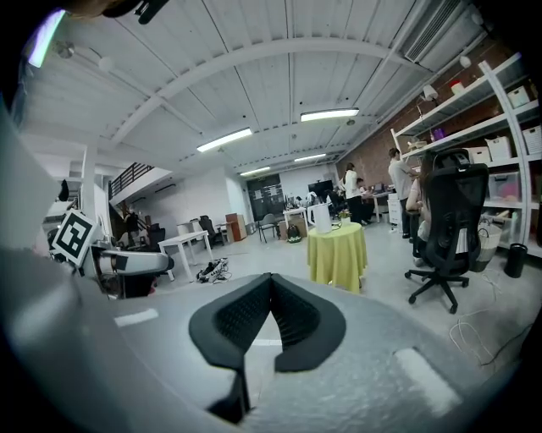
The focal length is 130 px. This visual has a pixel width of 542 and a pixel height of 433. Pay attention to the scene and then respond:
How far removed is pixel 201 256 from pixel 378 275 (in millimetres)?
3706

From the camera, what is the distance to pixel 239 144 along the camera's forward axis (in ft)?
10.012

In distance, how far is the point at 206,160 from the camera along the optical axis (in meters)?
3.636

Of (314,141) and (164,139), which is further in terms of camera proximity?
(314,141)

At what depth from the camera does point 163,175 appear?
123.97 inches

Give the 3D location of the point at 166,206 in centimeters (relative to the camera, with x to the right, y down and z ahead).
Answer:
(-443.9, -28.0, 448.1)

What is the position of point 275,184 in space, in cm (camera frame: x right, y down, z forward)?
(14.1, -117.5, 515.6)

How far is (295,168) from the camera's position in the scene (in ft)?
16.351

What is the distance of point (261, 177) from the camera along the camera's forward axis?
5.101 meters

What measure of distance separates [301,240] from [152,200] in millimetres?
6405

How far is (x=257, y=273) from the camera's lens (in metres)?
1.844

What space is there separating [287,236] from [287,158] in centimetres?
312.7

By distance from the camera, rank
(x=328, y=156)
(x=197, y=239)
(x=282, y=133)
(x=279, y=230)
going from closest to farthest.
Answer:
(x=282, y=133) < (x=279, y=230) < (x=197, y=239) < (x=328, y=156)

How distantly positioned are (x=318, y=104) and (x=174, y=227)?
6.201 meters

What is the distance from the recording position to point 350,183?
8.322 feet

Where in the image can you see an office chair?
(445, 227)

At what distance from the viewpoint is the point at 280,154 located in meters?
4.560

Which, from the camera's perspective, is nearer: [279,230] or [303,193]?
[279,230]
